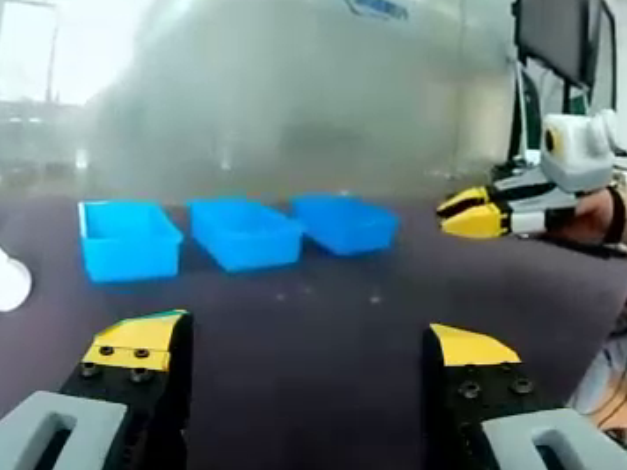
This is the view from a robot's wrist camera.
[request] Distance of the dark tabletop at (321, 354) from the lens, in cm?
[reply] Roughly 32 cm.
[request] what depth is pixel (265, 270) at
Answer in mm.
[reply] 478 mm or so.
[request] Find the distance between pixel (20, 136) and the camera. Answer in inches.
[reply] 20 in.
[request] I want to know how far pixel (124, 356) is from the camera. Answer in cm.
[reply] Estimated at 9 cm.
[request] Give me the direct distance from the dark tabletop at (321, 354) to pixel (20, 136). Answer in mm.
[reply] Looks like 632 mm.
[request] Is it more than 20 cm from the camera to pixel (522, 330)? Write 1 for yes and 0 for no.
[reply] 1
